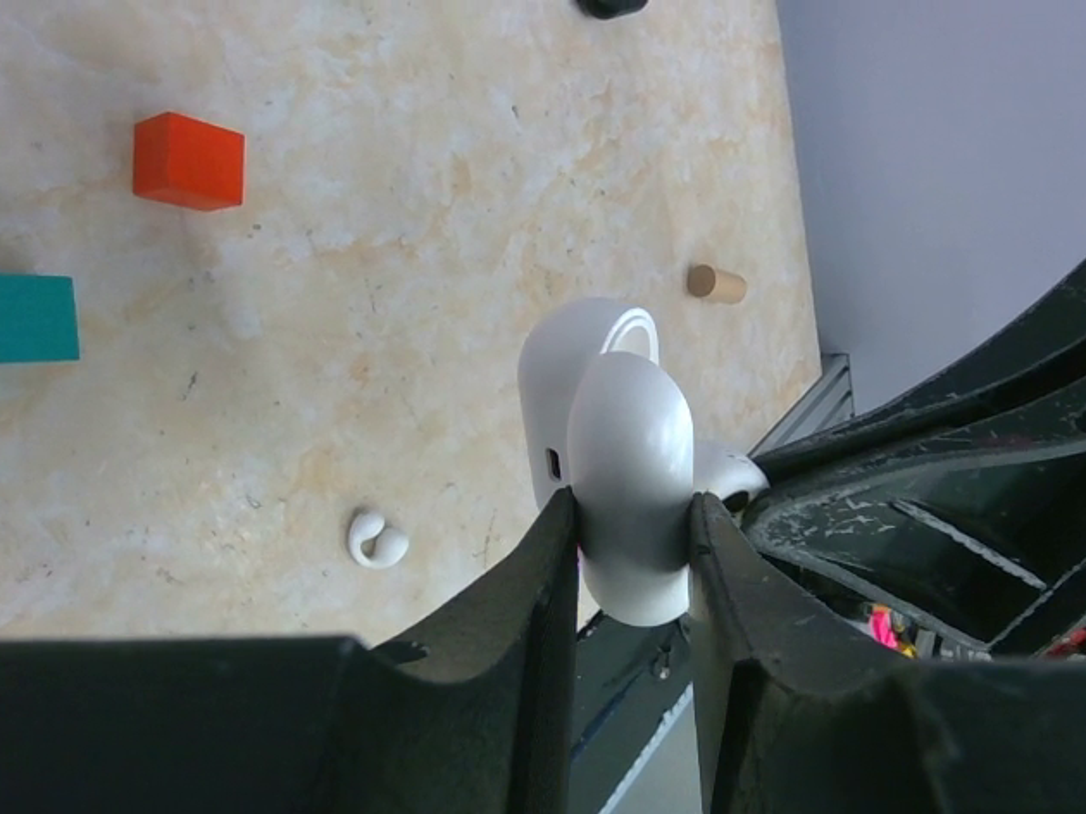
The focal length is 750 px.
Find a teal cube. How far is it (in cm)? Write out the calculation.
Position in the image: (9, 314)
Endpoints: (7, 275), (7, 363)
Span in the image = 363 - 275 = 88 px
Actual span ≈ 2.5 cm
Distance = focal length * actual span / span in the image = 750 * 2.5 / 88 = 21.3 cm
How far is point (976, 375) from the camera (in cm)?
17.7
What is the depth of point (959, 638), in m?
0.18
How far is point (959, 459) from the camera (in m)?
0.16
